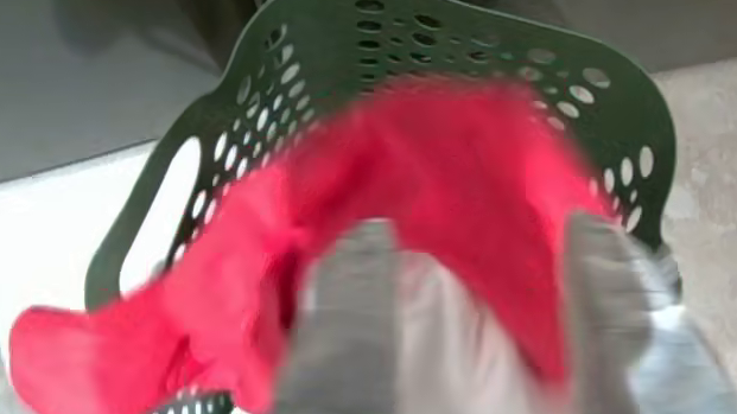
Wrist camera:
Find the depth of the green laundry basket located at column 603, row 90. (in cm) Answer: 50.7
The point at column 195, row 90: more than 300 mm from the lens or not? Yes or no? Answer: yes
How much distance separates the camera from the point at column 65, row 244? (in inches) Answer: 29.7
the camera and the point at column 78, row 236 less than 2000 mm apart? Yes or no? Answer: yes
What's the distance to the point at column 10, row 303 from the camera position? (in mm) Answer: 747
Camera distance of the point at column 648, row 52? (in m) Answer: 0.677
